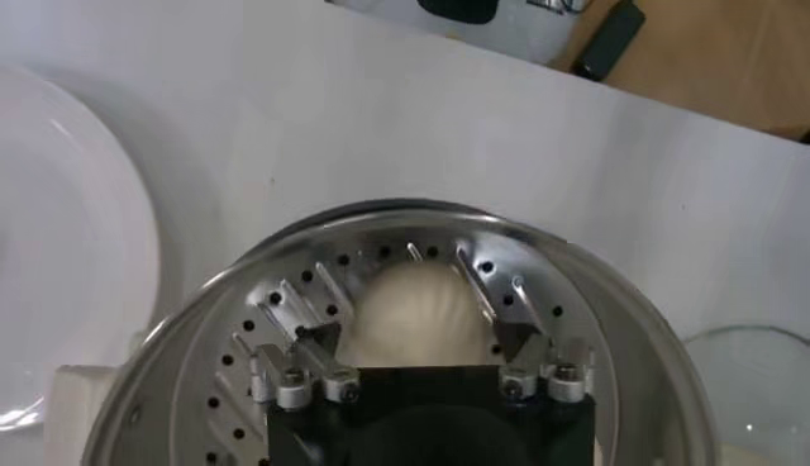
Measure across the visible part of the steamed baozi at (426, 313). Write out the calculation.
Real size ≈ 6.9 cm
Endpoints: (355, 315), (480, 312)
Size in the image = √((480 − 355)² + (315 − 312)²) = 125 px
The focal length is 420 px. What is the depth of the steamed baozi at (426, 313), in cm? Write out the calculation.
Depth = focal length × real size ÷ size in the image = 420 × 6.9 ÷ 125 = 23.2 cm
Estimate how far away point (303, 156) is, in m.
0.374
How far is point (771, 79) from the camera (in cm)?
100.4
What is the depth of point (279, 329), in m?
0.235
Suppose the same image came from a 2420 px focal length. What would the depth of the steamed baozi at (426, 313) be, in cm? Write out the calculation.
Depth = focal length × real size ÷ size in the image = 2420 × 6.9 ÷ 125 = 133.6 cm
